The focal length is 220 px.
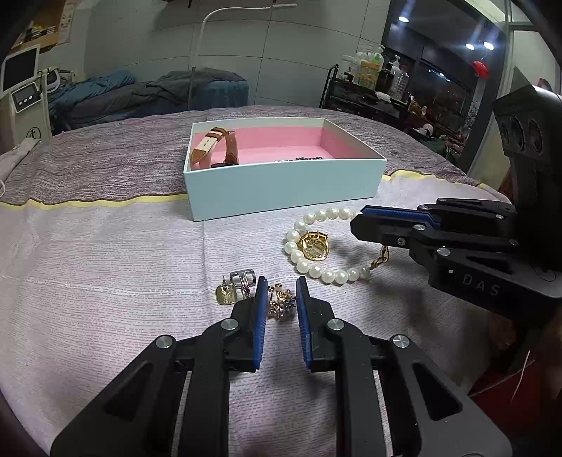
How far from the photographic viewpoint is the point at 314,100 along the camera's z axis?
126.9cm

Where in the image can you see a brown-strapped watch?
(224, 148)

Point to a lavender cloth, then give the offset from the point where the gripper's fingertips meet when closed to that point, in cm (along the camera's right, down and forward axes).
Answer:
(123, 264), offset (-11.9, -0.7, 0.0)

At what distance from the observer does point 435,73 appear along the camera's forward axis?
2.691 m

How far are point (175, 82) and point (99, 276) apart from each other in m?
0.974

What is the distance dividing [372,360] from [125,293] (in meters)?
0.147

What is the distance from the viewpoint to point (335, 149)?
29.5 centimetres

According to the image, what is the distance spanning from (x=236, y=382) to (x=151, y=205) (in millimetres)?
178

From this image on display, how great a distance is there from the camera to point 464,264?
6.7cm

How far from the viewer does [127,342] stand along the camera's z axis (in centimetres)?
9.1

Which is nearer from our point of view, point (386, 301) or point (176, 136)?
point (386, 301)

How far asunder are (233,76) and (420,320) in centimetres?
133.8

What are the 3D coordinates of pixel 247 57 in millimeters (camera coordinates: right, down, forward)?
(-228, -1167, 1135)

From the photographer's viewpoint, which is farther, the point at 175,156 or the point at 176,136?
the point at 176,136

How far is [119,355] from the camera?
0.082m

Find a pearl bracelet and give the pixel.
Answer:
[316,270]

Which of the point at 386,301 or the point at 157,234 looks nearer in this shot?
the point at 386,301

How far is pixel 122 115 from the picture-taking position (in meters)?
0.787

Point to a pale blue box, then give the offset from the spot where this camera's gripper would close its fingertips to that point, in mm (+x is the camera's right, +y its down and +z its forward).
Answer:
[281,190], offset (1, -67, 57)

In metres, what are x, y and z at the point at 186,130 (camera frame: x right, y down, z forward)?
(-0.177, -0.182, 0.351)

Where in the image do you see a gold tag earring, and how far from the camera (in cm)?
[226, 294], 12.9 cm

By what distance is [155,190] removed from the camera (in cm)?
20.9

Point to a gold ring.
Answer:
(314, 245)
